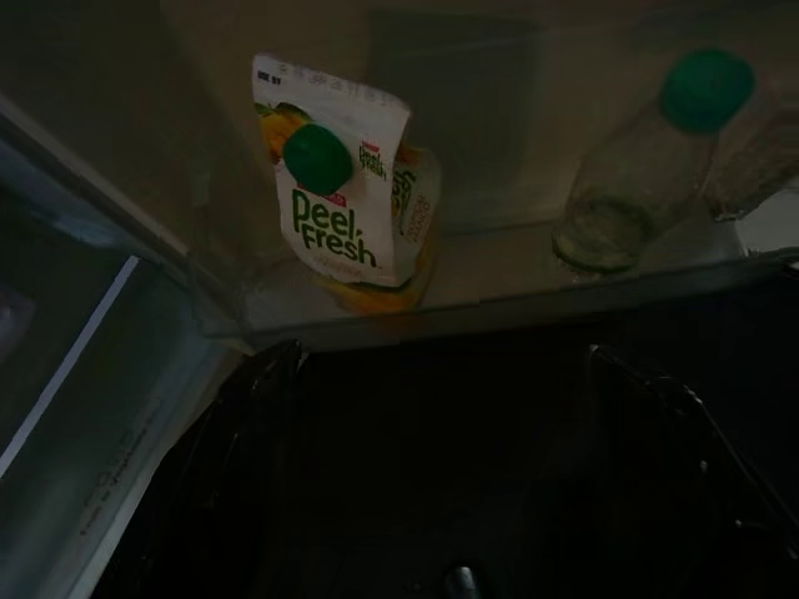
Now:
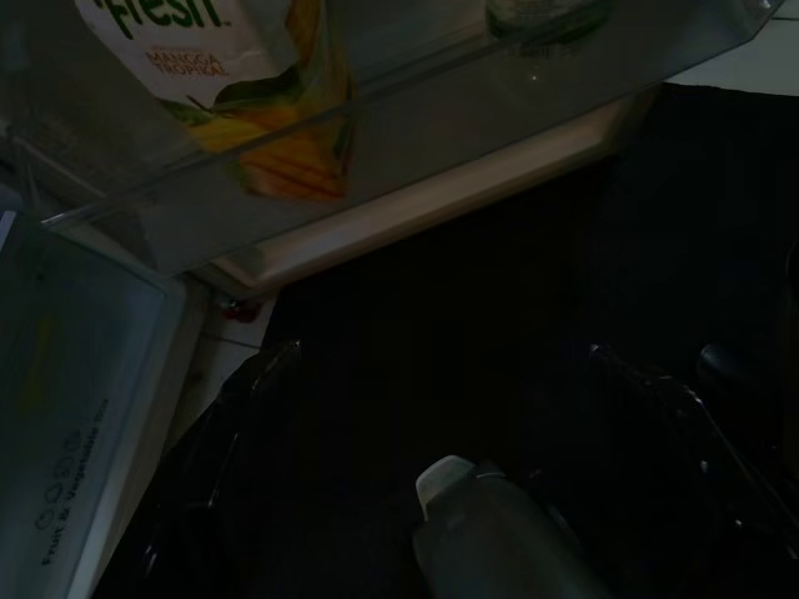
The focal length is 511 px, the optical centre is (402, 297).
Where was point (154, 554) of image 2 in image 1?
on the gripper
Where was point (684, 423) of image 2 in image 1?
on the gripper
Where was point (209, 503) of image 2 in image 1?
on the gripper
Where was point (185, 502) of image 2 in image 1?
on the gripper
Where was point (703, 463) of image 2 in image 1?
on the gripper
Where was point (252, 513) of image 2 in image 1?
on the gripper
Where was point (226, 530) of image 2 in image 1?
on the gripper
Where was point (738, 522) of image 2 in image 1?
on the gripper
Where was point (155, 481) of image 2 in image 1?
on the gripper
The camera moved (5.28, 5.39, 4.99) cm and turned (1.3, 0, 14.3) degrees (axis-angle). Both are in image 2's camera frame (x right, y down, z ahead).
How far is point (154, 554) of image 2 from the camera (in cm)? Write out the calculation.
Same point in image 1: it moves with the camera, so can't triangulate
Depth by eye ≈ 6.1 cm
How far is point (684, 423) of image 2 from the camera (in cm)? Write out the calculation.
Same point in image 1: it moves with the camera, so can't triangulate
Depth by eye ≈ 7.5 cm
